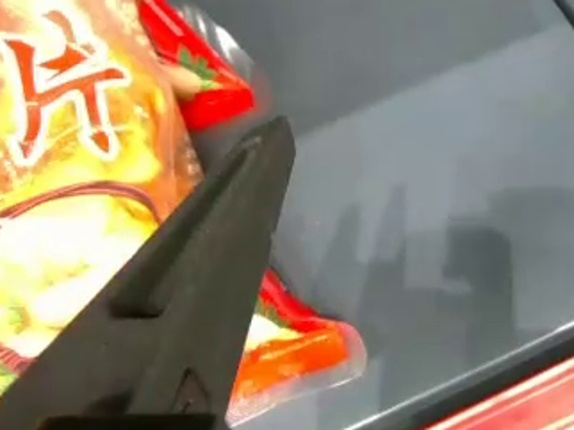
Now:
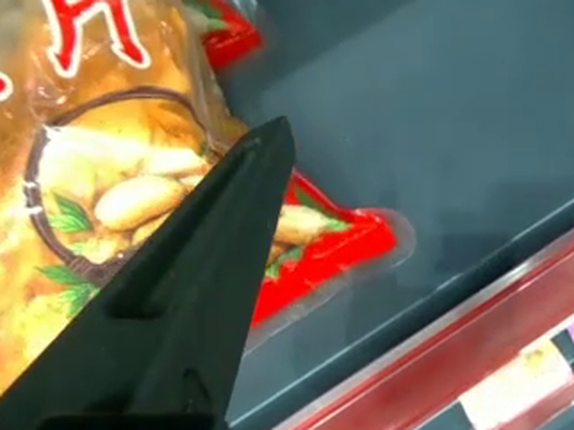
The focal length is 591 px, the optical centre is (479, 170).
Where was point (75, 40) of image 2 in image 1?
[41, 128]
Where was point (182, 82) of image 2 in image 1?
[147, 178]
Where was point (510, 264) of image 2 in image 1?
[458, 404]
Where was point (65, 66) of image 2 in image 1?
[25, 155]
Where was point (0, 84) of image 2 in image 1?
out of view
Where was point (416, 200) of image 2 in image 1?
[375, 314]
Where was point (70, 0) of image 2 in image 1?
[42, 86]
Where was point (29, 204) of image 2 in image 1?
out of view
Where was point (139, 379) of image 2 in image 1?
on the gripper
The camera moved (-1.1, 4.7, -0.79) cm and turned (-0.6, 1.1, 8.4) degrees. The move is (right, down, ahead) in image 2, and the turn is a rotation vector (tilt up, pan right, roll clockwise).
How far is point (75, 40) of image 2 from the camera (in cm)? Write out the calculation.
Same point in image 1: (41, 128)
Lens distortion: small
Without the rotation = (41, 128) rotated by (0.6, -1.1, -8.4) degrees = (21, 187)
Parallax in y = 187 − 40 = 147 px
Pixels from centre = 187 − 170 = 17 px
Depth = (focal length × move down − pixels from centre × move ahead) ÷ parallax = (591 × 4.7 − 17 × (-0.79)) ÷ 147 = (2777.7 − (-13.43)) ÷ 147 = 2791.13 ÷ 147 = 19.0 cm
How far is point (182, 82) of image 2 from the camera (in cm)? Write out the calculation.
Same point in image 1: (147, 178)
Lens distortion: small
Without the rotation = (147, 178) rotated by (0.6, -1.1, -8.4) degrees = (136, 222)
Parallax in y = 222 − 82 = 140 px
Pixels from centre = 222 − 170 = 52 px
Depth = (focal length × move down − pixels from centre × move ahead) ÷ parallax = (591 × 4.7 − 52 × (-0.79)) ÷ 140 = (2777.7 − (-41.08)) ÷ 140 = 2818.78 ÷ 140 = 20.1 cm
